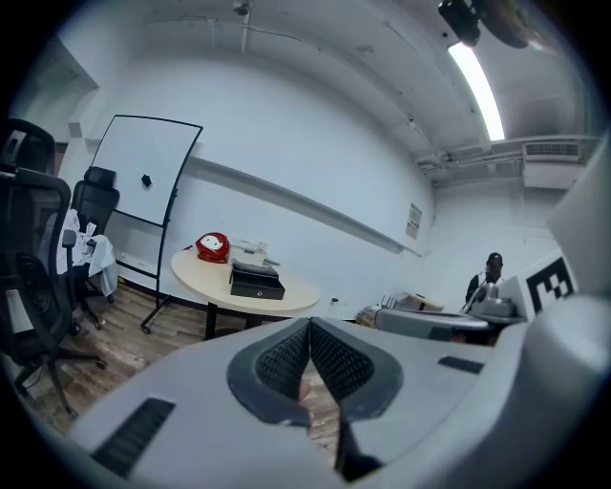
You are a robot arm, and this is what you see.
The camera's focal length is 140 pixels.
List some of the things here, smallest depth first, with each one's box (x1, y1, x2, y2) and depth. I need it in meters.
1. black box: [230, 262, 285, 300], 0.656 m
2. red helmet: [196, 232, 230, 264], 0.829 m
3. framed wall poster: [406, 204, 422, 240], 2.134 m

